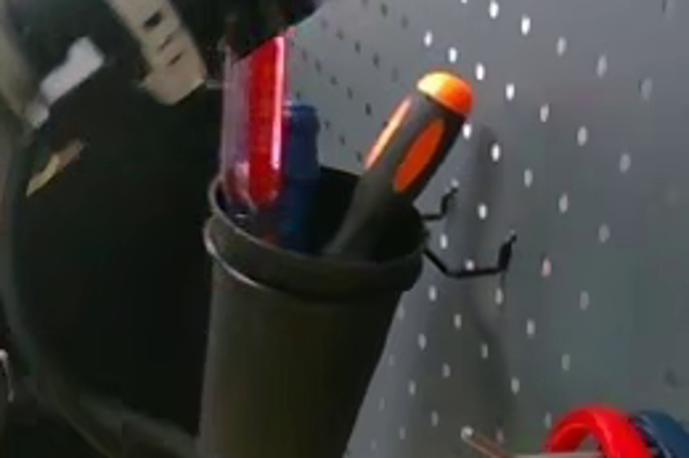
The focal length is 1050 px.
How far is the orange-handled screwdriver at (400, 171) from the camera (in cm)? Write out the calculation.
Physical span ~ 2.3 cm
Endpoints: (370, 151), (423, 186)
Span in pixels = sqrt((423 - 370)**2 + (186 - 151)**2) = 64 px
Distance = focal length * physical span / span in pixels = 1050 * 2.3 / 64 = 37.7 cm
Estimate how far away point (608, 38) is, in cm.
31.6
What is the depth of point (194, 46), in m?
0.243
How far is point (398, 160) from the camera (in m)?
0.376
